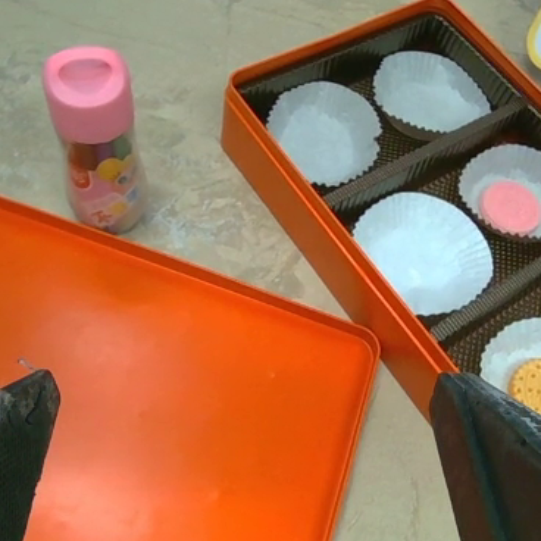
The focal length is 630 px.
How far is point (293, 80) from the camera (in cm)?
44.1
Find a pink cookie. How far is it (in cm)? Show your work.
Position in the image: (509, 203)
Opposite edges: (479, 202), (540, 212)
Size in the image = sqrt((540 - 479)^2 + (212 - 202)^2) = 62 px
True size: about 4.5 cm
Depth = focal length * true size / size in the image = 630 * 4.5 / 62 = 45.7 cm
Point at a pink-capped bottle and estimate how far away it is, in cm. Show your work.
Position in the image: (86, 71)
Opposite edges: (60, 145), (133, 135)
Size in the image = sqrt((133 - 60)^2 + (145 - 135)^2) = 74 px
True size: about 3.8 cm
Depth = focal length * true size / size in the image = 630 * 3.8 / 74 = 32.4 cm
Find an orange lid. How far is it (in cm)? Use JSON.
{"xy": [215, 377], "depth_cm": 37.1}
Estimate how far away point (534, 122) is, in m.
0.451
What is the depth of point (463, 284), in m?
0.407
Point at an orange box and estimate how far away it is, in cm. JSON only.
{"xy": [431, 346], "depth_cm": 33.9}
